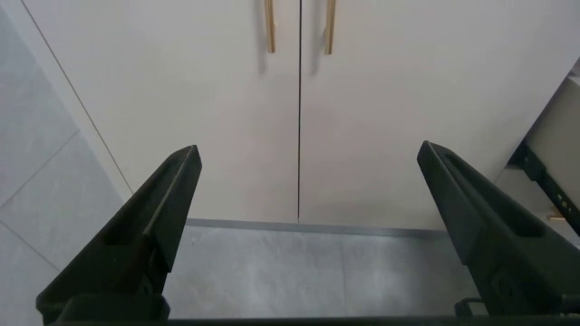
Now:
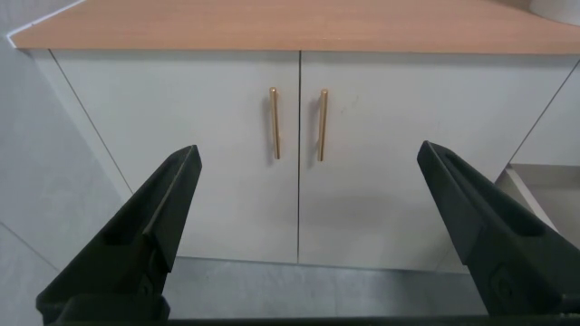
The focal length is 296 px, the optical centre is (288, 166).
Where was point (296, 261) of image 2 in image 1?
[297, 222]
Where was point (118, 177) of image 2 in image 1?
[74, 96]
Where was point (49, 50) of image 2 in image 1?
out of view
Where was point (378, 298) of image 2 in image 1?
[392, 268]
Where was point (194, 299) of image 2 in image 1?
[176, 268]
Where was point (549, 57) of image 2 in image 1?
out of view
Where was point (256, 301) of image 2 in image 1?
[250, 270]
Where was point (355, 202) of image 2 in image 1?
[370, 129]
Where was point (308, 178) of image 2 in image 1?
[312, 92]
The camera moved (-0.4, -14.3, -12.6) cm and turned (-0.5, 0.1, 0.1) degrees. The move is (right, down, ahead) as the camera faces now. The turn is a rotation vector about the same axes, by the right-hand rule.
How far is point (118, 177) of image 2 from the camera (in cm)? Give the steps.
Same point in image 1: (74, 96)
Lens distortion: small
Without the rotation = (74, 96) rotated by (0.5, -0.1, -0.1) degrees = (73, 94)
Shift in y = 94 - 177 = -83 px
Pixels from centre = 94 - 166 = -72 px
Depth = (focal length * move down - pixels from centre * move ahead) / shift = (296 * (-14.3) - (-72) * (-12.6)) / (-83) = (-4232.8 - 907.2) / (-83) = -5140 / (-83) = 61.9 cm
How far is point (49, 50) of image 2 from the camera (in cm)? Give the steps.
Same point in image 1: out of view, so can't triangulate
Depth by eye: about 41.1 cm
